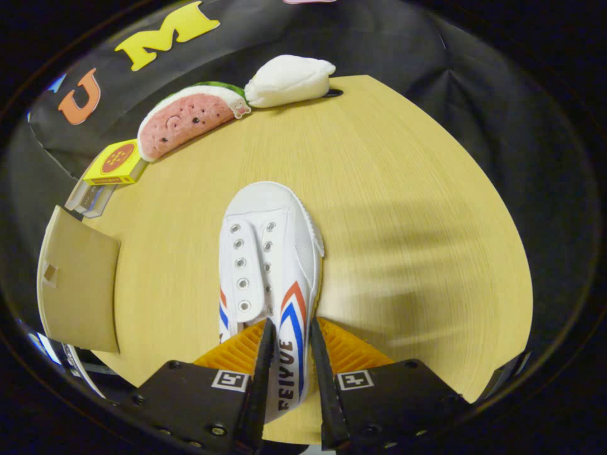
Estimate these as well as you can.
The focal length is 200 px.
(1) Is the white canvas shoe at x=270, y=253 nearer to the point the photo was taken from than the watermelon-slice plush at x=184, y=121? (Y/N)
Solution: Y.
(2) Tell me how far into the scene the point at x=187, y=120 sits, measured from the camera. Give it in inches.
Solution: 12.5 in.
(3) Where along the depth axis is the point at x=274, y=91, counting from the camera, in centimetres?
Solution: 29.2 cm.
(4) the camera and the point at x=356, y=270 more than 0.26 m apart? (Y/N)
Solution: N.
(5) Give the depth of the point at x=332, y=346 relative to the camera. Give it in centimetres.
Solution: 9.9 cm.
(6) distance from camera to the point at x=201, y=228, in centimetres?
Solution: 23.3 cm.
